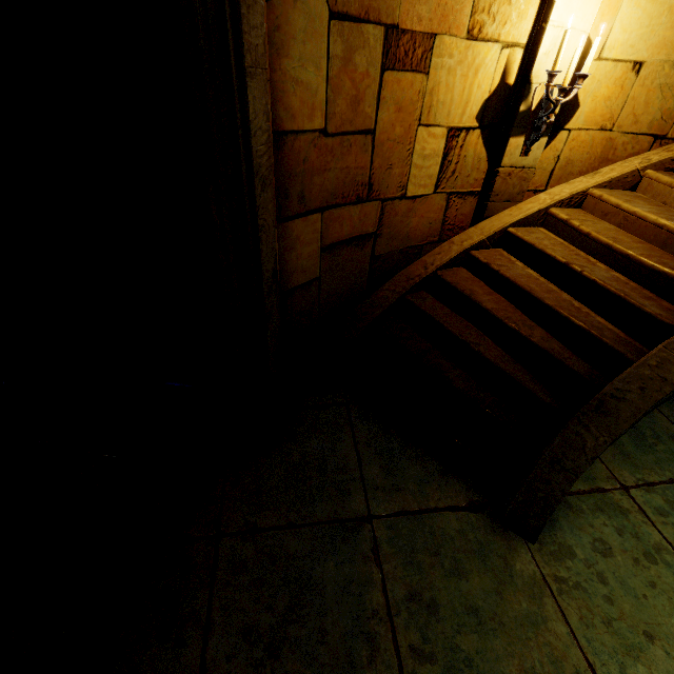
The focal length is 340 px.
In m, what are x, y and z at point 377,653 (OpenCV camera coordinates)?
(0.24, 1.86, 1.98)

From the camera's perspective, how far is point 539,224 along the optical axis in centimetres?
394

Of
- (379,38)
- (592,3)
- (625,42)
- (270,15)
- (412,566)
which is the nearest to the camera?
(270,15)

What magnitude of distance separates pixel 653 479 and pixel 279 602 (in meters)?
3.31

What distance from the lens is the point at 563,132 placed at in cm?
370

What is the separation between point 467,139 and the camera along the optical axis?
3500 mm

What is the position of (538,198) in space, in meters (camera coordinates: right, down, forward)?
(2.34, -1.61, 3.91)

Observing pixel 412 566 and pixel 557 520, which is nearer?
pixel 412 566

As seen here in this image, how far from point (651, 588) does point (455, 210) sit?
3.72 m

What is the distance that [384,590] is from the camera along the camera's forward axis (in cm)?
222

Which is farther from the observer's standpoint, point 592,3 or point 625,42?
point 625,42

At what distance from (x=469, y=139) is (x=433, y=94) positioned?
2.26 ft

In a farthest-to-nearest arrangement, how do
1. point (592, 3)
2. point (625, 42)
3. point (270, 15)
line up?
point (625, 42) > point (592, 3) > point (270, 15)

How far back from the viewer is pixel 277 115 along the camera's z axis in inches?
88.3

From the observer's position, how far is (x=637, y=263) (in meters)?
2.89

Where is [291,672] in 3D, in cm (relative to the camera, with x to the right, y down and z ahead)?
(-26, 189, 190)

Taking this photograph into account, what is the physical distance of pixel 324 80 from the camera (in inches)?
94.1

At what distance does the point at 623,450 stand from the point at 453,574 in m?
2.20

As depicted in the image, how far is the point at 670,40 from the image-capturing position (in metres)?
3.27

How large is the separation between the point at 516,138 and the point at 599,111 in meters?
1.02

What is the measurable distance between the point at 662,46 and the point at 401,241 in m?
3.05

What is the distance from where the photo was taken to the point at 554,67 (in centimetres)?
300

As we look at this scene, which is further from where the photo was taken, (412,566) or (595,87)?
(595,87)
